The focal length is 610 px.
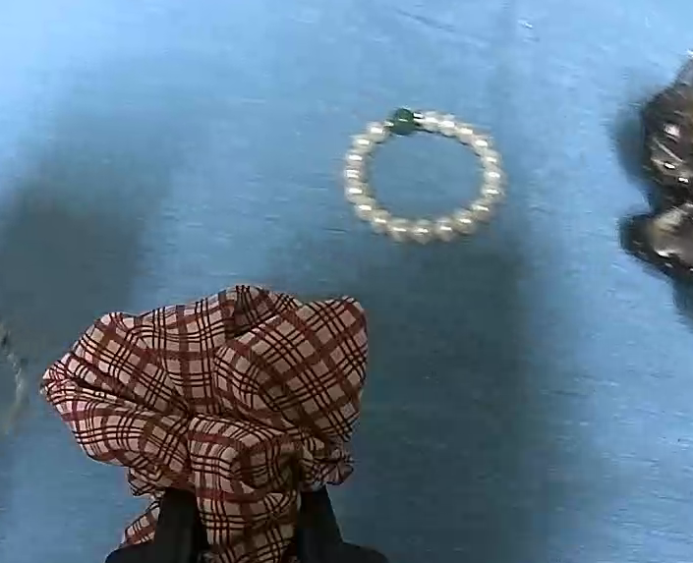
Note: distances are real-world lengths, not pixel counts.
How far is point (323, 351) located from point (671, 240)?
6.43 inches

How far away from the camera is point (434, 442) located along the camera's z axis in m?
0.21

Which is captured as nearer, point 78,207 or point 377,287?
point 377,287

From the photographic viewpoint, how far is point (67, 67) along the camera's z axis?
12.49 inches

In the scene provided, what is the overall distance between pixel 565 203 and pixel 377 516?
0.15 metres

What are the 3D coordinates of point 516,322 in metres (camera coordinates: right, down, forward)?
(0.065, 0.015, 0.225)

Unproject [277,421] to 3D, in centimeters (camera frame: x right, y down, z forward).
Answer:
(-1.2, 2.5, 10.6)

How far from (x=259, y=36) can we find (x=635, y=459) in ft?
0.89

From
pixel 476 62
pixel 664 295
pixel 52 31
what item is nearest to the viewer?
pixel 664 295

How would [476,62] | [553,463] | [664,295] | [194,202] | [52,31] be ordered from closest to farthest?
[553,463], [664,295], [194,202], [476,62], [52,31]

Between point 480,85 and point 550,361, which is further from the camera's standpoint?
point 480,85

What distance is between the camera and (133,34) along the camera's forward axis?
32.3cm

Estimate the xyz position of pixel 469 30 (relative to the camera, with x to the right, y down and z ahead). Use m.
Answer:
(0.068, -0.132, 0.295)

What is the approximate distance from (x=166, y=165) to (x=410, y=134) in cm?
11.4

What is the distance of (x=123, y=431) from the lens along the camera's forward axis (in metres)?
0.11

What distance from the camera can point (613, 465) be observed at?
19.8 centimetres

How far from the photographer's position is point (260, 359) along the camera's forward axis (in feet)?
0.35

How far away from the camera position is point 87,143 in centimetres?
28.7

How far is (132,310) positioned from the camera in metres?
0.24

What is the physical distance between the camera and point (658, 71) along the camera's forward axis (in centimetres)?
27.5

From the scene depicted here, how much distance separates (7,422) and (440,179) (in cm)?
21.5

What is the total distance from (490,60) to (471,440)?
186 millimetres

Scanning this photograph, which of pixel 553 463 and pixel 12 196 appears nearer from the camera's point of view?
pixel 553 463
